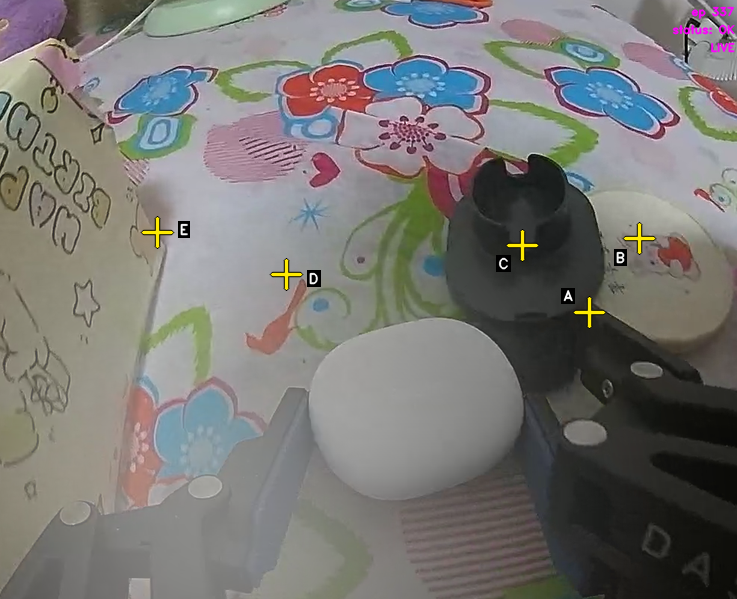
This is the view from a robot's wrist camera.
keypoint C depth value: 0.137 meters
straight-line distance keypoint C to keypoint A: 0.033 meters
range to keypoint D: 0.161 meters
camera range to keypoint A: 0.114 meters
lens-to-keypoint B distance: 0.147 meters
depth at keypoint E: 0.182 meters
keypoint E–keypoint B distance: 0.194 meters
